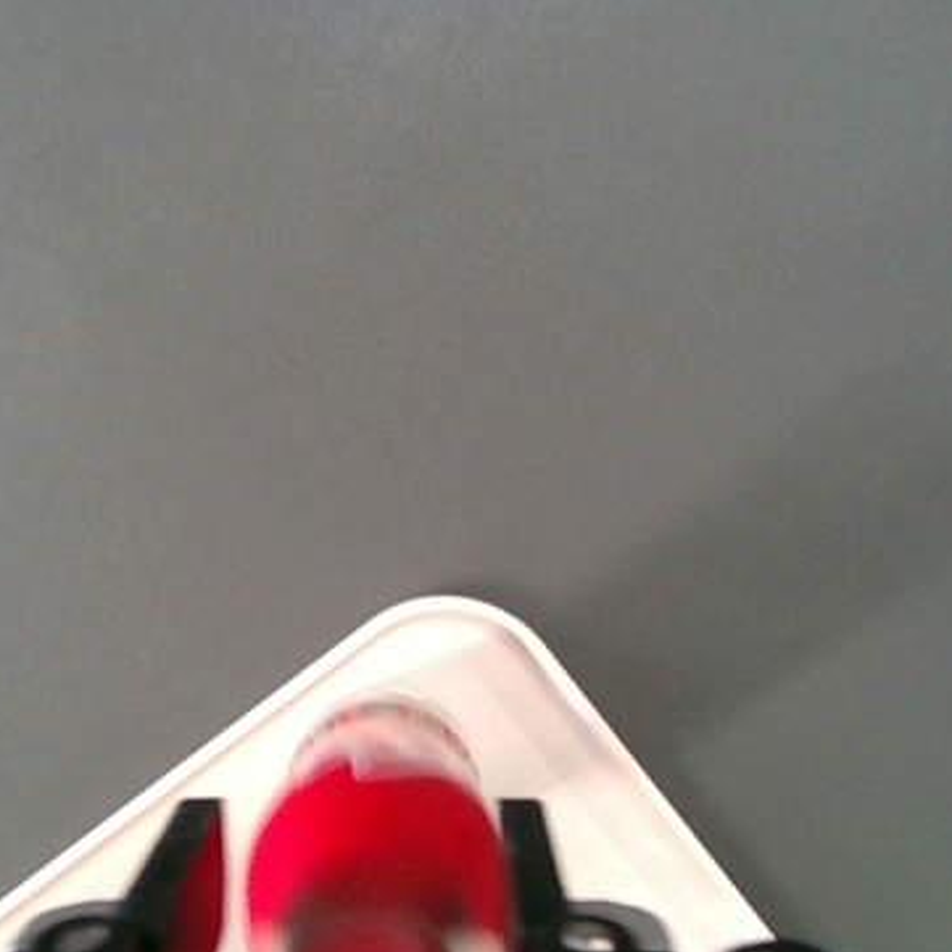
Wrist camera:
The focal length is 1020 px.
Prompt: How close are the fingertips to the coke bottle at (375, 884), distance-wise? Answer in a sentence.
Response: Distance is 0.03 m.

Prompt: How close are the fingertips to the tray at (610, 779), distance-wise? Answer in a sentence.
Response: Distance is 0.15 m.

